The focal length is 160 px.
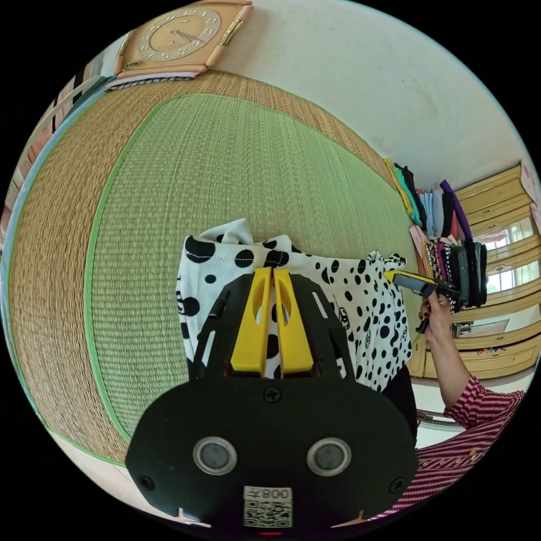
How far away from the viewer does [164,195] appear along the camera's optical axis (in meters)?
0.201

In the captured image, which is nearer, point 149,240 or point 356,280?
point 149,240

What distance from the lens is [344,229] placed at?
0.394 m

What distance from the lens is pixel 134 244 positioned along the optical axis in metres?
0.172

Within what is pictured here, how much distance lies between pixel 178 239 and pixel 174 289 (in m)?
0.074

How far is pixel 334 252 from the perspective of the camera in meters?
0.356

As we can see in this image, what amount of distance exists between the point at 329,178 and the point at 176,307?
0.506 metres

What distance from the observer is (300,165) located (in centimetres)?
35.8

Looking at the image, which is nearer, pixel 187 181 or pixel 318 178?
pixel 187 181

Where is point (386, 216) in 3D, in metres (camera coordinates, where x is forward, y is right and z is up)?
(0.576, 0.511, 0.261)

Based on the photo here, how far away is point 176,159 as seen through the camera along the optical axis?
0.701 ft

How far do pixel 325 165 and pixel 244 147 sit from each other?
271 mm

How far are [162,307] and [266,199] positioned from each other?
0.262 metres

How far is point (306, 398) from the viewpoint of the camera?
4.6 cm

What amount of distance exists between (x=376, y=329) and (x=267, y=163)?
0.513m

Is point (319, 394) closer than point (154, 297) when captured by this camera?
Yes

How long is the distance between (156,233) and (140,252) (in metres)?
0.037

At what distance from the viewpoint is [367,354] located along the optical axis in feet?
1.099

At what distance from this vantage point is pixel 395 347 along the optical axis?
401mm

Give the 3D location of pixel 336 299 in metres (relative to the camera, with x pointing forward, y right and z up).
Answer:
(0.298, 0.126, -0.050)

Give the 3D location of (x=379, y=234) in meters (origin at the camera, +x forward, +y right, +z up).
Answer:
(0.500, 0.398, 0.151)

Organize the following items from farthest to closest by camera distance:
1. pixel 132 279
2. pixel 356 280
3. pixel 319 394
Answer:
pixel 356 280
pixel 132 279
pixel 319 394

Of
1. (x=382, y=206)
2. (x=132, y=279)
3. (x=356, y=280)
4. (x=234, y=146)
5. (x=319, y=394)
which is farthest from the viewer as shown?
(x=382, y=206)
